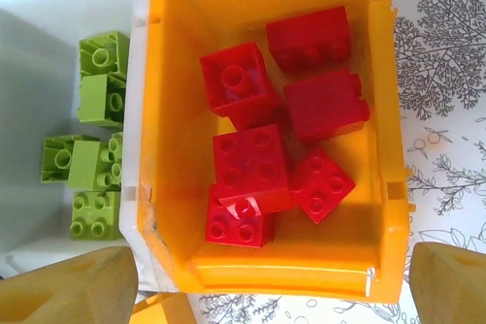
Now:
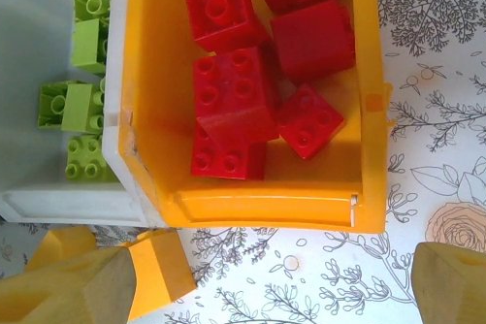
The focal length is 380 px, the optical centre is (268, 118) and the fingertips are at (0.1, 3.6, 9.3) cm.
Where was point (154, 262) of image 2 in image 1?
[163, 322]
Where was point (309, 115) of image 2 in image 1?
[322, 181]
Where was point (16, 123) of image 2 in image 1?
[18, 180]
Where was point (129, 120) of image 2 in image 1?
[148, 196]
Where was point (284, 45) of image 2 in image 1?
[297, 111]
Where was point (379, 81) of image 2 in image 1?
[401, 167]
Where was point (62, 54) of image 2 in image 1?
[66, 105]
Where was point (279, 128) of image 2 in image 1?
[293, 195]
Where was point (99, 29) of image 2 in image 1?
[107, 84]
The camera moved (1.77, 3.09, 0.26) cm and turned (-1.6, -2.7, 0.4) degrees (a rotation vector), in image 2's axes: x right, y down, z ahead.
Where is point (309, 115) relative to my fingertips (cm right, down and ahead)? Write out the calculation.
In image 1: (322, 181)
Lens distortion: small
Without the rotation = (322, 181) rotated by (1.6, 2.7, -0.4) degrees = (341, 170)
Disparity in y = 170 - 115 = 55 px
Pixels from centre = 170 - 118 = 52 px
Depth = (focal length * move down - pixels from centre * move ahead) / disparity = (380 * 3.09 - 52 * 0.26) / 55 = (1174.2 - 13.52) / 55 = 1160.68 / 55 = 21.1 cm
Right of the camera = (x - centre x) * depth / focal length = (309 - 268) * 21.1 / 380 = 2.3 cm
Down from the camera = (y - centre y) * depth / focal length = (115 - 118) * 21.1 / 380 = -0.2 cm
From the fingertips = (right, down, depth) - fingertips = (2.3, -0.2, 21.1) - (0.1, 3.6, 9.3) = (2.2, -3.8, 11.8) cm
Between the fingers? no
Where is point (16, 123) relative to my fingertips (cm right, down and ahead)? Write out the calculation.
In image 1: (18, 180)
Lens distortion: small
Without the rotation = (18, 180) rotated by (1.6, 2.7, -0.4) degrees = (44, 169)
Disparity in y = 169 - 123 = 46 px
Pixels from centre = 169 - 118 = 51 px
Depth = (focal length * move down - pixels from centre * move ahead) / disparity = (380 * 3.09 - 51 * 0.26) / 46 = (1174.2 - 13.26) / 46 = 1160.94 / 46 = 25.2 cm
Right of the camera ~ -17.0 cm
Down from the camera ~ 0.4 cm
From the fingertips = (right, down, depth) - fingertips = (-17.0, 0.4, 25.2) - (0.1, 3.6, 9.3) = (-17.1, -3.2, 15.9) cm
Between the fingers? no
